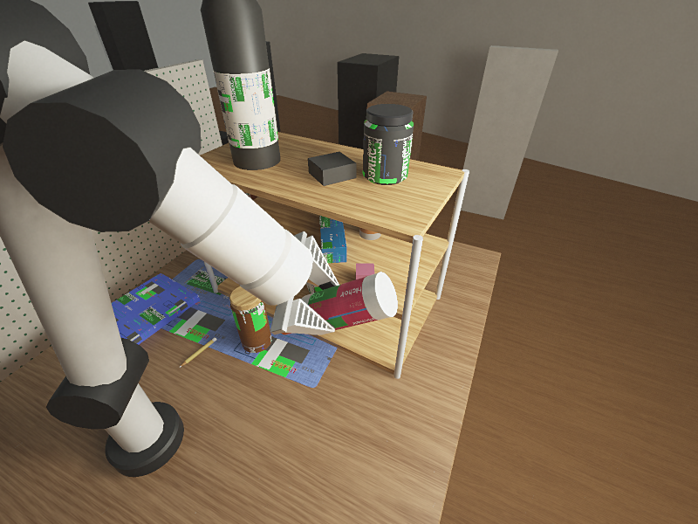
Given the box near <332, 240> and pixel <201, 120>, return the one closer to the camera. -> The box near <332, 240>
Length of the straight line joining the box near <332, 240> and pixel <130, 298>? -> 50.6 cm
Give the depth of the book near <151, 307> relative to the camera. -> 77.4 cm
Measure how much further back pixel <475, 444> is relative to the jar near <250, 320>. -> 70.9 cm
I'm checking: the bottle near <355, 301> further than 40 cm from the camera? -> No
